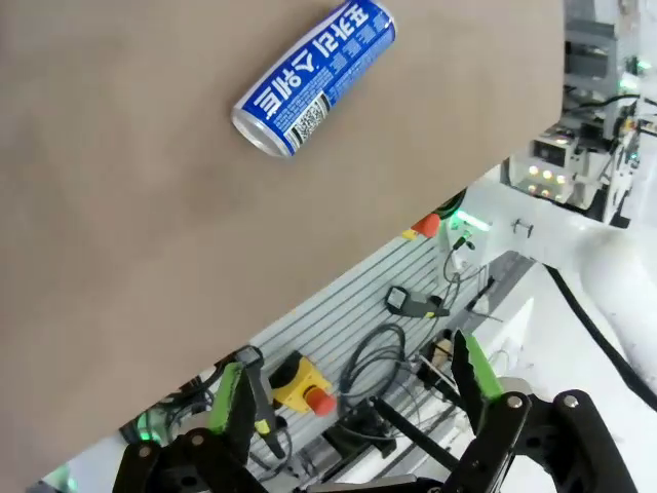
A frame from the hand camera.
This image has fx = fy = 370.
The estimated depth of point <559, 218> from the camera is 23.2 inches.
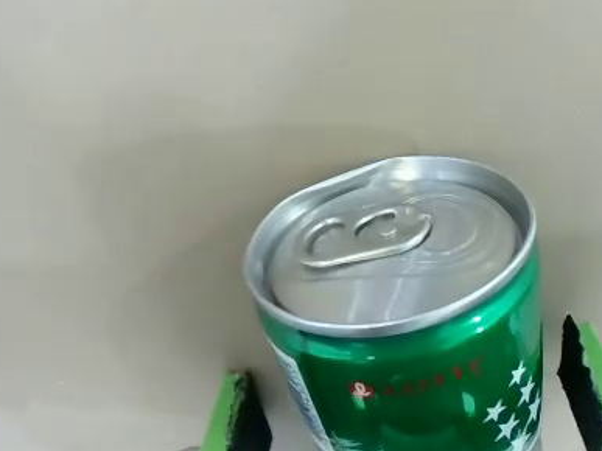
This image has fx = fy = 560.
The estimated depth of point <237, 274> from the camera is 5.2 inches.
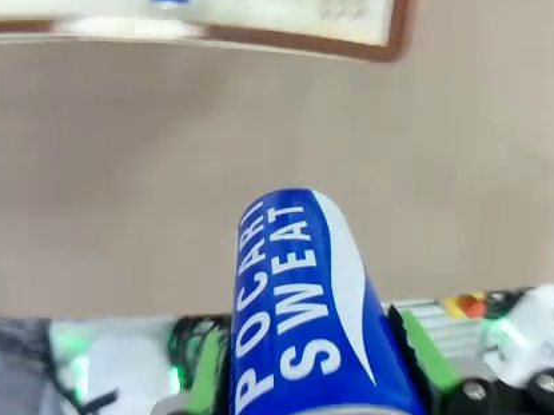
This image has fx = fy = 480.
The estimated depth of point <494, 414> from the camera is 3.6 inches.
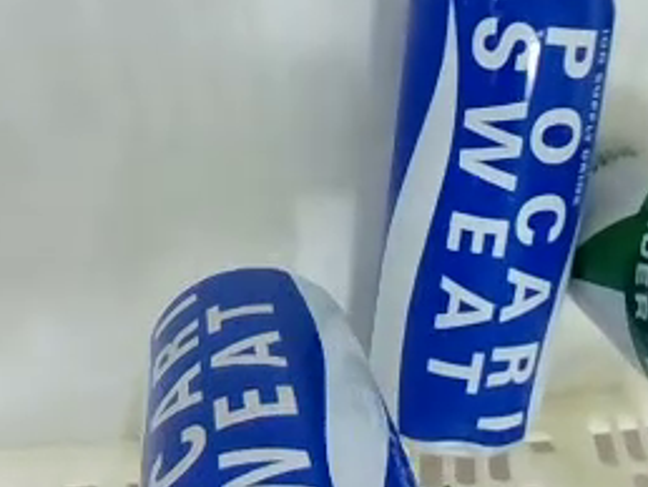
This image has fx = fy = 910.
The estimated depth of point <59, 443> from the camera is 10.7 inches.
